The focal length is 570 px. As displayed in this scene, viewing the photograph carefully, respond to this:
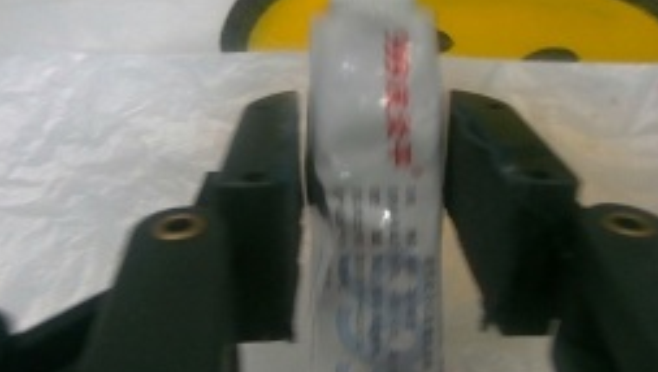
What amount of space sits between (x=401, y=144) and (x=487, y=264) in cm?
2.2

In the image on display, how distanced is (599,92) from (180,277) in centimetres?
17.4

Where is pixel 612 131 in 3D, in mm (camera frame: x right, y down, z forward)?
(92, -18, 180)

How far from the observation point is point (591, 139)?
0.178 metres

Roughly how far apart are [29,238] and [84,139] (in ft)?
0.118

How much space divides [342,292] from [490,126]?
3.8 cm

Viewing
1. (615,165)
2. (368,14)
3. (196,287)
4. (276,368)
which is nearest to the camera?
(196,287)

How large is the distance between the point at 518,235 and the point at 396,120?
25 millimetres

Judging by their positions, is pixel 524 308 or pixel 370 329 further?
pixel 370 329

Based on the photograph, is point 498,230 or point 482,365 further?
point 482,365

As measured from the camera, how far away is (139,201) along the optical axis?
0.165 meters

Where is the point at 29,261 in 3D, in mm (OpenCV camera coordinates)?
(-81, 20, 155)

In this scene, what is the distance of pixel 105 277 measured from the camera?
152mm

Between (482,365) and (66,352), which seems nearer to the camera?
(66,352)

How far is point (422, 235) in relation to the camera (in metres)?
0.097

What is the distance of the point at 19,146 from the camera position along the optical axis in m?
0.177

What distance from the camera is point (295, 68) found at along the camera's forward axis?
0.194m

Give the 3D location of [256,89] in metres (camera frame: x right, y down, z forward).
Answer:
(-0.024, -0.032, 0.189)

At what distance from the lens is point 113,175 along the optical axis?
0.561 ft

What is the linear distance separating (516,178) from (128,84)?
153mm

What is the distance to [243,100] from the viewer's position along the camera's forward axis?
18.7 centimetres

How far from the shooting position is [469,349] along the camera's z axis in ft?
0.454

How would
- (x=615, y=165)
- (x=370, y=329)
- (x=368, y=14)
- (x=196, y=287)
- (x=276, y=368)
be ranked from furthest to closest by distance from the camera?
(x=615, y=165) > (x=276, y=368) > (x=370, y=329) > (x=368, y=14) > (x=196, y=287)
